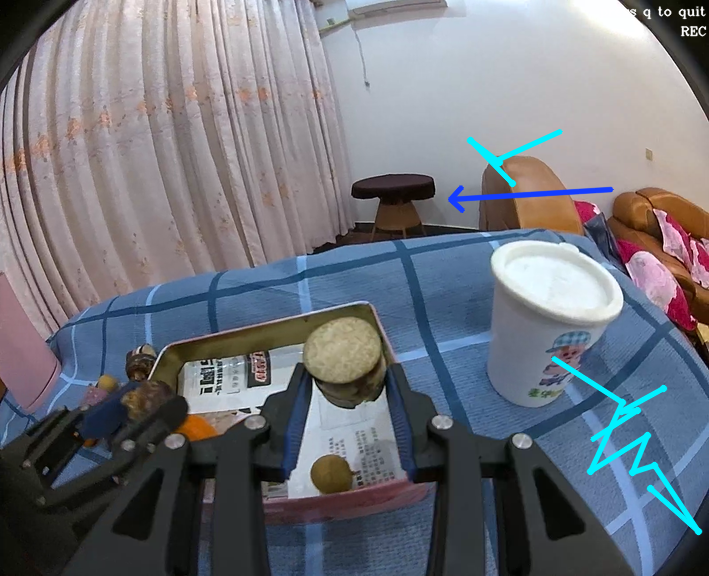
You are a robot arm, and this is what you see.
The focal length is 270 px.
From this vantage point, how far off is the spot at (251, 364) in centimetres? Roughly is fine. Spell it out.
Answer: twenty-three centimetres
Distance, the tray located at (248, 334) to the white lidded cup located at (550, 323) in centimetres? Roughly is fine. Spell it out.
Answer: twenty-two centimetres
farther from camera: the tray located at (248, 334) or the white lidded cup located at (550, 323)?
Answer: the tray
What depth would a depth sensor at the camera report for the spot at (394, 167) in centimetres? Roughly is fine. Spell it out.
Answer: two hundred fifteen centimetres
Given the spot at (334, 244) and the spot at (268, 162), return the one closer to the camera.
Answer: the spot at (268, 162)
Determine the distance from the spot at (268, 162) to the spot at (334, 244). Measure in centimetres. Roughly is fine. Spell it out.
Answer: ninety-five centimetres
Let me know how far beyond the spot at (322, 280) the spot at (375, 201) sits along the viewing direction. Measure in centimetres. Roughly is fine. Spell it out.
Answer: two hundred ten centimetres
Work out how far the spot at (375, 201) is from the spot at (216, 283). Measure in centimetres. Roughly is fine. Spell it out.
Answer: two hundred thirty-one centimetres
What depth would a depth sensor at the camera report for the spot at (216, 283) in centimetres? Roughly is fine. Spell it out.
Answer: twenty-eight centimetres
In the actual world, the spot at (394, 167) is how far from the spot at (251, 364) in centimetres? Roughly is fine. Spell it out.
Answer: two hundred thirty-five centimetres
